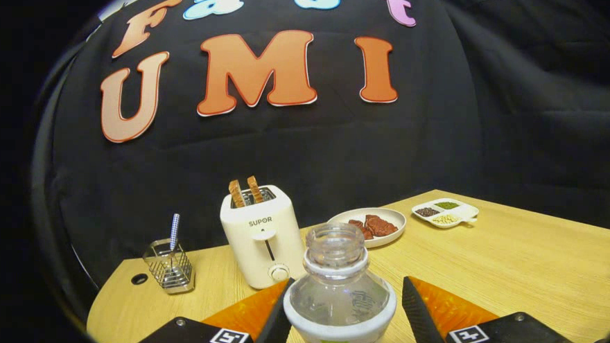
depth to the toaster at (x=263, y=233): 30 centimeters
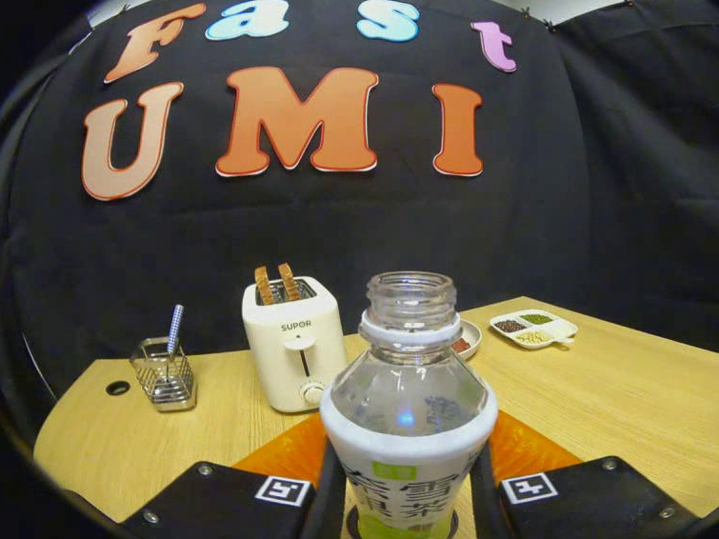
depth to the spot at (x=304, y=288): 45 centimeters
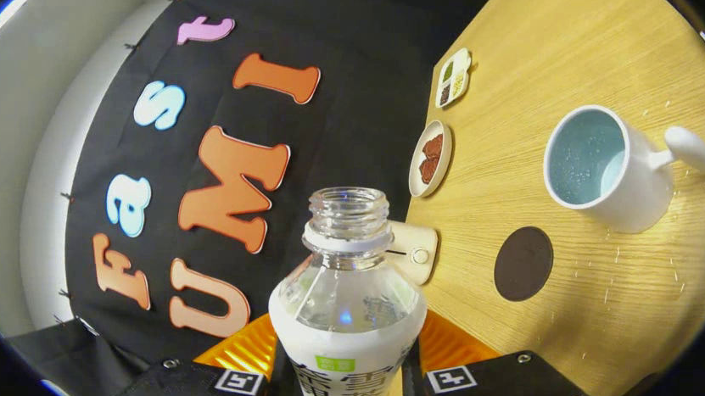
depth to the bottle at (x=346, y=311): 9 centimeters
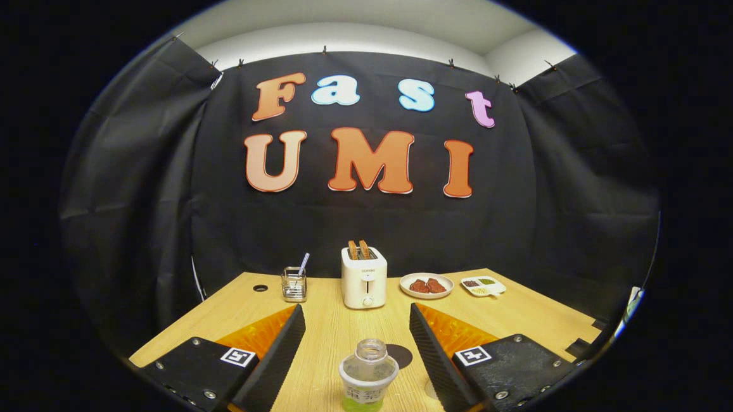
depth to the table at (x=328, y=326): 41 centimeters
